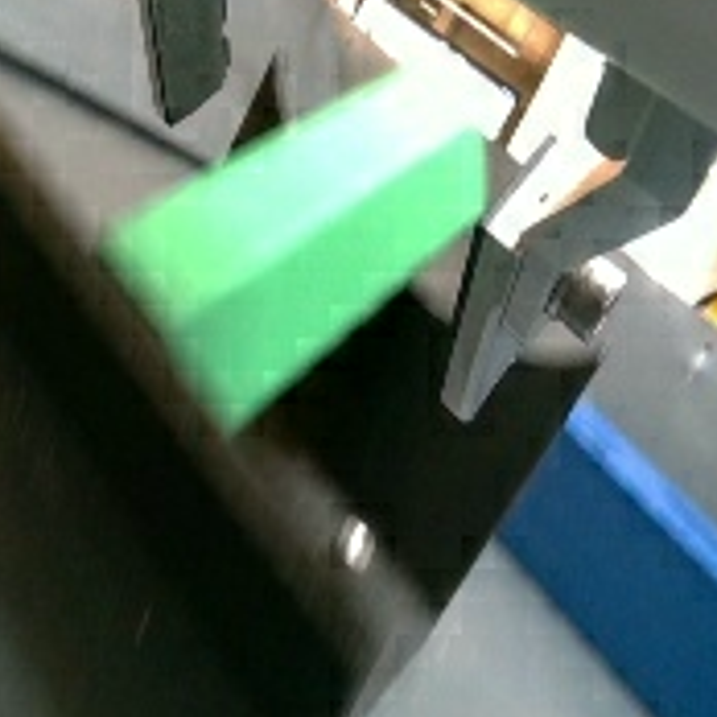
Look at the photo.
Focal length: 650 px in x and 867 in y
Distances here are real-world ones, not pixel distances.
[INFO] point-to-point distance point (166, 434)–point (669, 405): 541 millimetres
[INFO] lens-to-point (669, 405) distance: 558 millimetres
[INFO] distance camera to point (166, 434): 98 millimetres
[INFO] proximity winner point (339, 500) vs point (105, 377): Point (105, 377)
